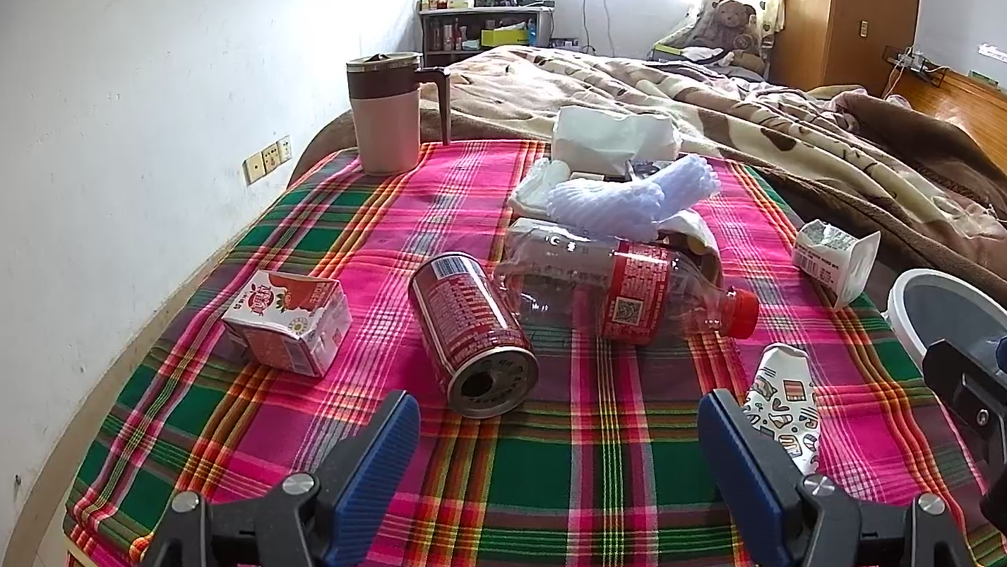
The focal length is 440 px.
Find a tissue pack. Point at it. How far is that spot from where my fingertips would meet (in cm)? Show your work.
Where the fingertips would meet: pixel (554, 395), depth ≈ 13.1 cm
Tissue pack: pixel (613, 136), depth ≈ 44.7 cm
Forward = object depth − fingertip depth = 44.7 − 13.1 = 31.6 cm
Right of the fingertips ≈ 6.2 cm
Down from the fingertips ≈ -19.0 cm
Straight-line distance = √(forward² + right² + down²) = √(31.6² + 6.2² + (-19.0)²) = 37.4 cm
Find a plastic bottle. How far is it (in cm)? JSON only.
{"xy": [620, 285], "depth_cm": 23.4}
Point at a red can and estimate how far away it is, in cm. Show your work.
Location: (473, 334)
Edges: (428, 350), (516, 317)
Size in the image = √((516 − 428)² + (350 − 317)²) = 94 px
Actual size ≈ 4.6 cm
Depth = focal length × actual size / size in the image = 440 × 4.6 / 94 = 21.5 cm
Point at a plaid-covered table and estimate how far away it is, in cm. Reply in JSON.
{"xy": [549, 507], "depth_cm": 17.6}
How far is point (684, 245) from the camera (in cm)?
26.7
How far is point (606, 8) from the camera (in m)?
2.345
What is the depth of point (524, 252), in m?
0.258
